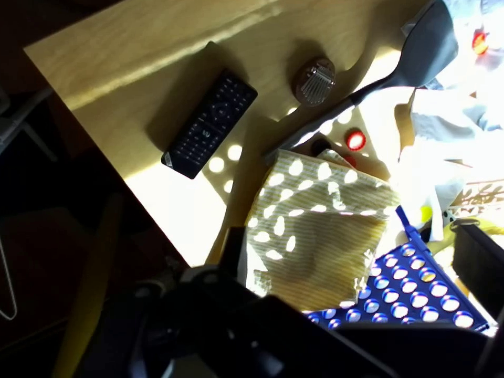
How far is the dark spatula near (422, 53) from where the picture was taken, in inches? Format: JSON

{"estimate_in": 20.0}

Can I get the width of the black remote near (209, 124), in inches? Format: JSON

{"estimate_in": 2.2}

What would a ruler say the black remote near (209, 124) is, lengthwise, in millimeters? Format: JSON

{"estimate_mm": 158}

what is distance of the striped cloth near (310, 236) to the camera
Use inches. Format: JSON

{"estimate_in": 25.8}

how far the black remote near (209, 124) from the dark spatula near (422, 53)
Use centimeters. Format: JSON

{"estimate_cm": 29.7}

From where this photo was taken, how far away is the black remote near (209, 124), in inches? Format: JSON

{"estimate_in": 20.4}

